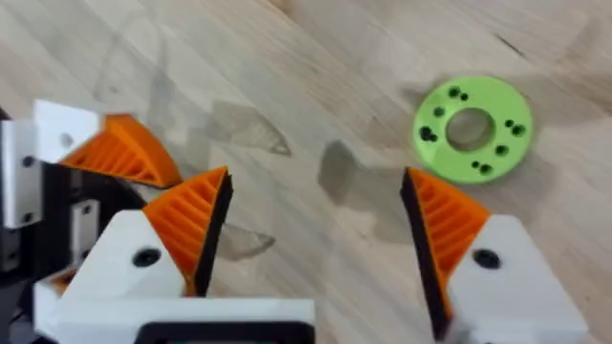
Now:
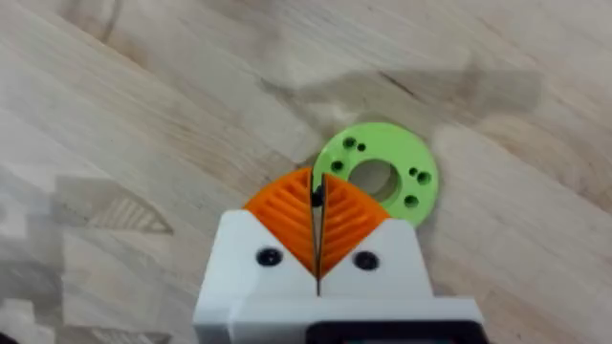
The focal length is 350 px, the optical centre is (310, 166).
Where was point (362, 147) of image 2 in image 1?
[465, 97]
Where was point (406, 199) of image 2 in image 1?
[498, 148]
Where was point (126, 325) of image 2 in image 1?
[245, 223]
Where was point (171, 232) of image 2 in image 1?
[289, 155]
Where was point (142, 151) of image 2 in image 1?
[278, 86]
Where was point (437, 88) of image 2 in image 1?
[547, 50]
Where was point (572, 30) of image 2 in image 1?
out of view
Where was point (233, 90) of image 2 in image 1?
[359, 41]
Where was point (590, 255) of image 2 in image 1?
out of view
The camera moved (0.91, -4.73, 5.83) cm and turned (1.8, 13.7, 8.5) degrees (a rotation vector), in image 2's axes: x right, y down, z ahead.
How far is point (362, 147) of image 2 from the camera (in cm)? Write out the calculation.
Match in image 1: (465, 97)
Lens distortion: small
Without the rotation = (465, 97) rotated by (-1.8, -13.7, -8.5) degrees = (363, 98)
Shift in y = 98 - 147 = -49 px
Pixels from centre = 98 - 166 = -68 px
Depth = (focal length × move down - pixels from centre × move ahead) / shift = (350 × (-4.73) - (-68) × 5.83) / (-49) = (-1655.5 - (-396.44)) / (-49) = -1259.06 / (-49) = 25.7 cm
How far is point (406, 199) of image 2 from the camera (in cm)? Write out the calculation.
Match in image 1: (498, 148)
Lens distortion: small
Without the rotation = (498, 148) rotated by (-1.8, -13.7, -8.5) degrees = (397, 141)
Shift in y = 141 - 199 = -58 px
Pixels from centre = 141 - 166 = -25 px
Depth = (focal length × move down - pixels from centre × move ahead) / shift = (350 × (-4.73) - (-25) × 5.83) / (-58) = (-1655.5 - (-145.75)) / (-58) = -1509.75 / (-58) = 26.0 cm
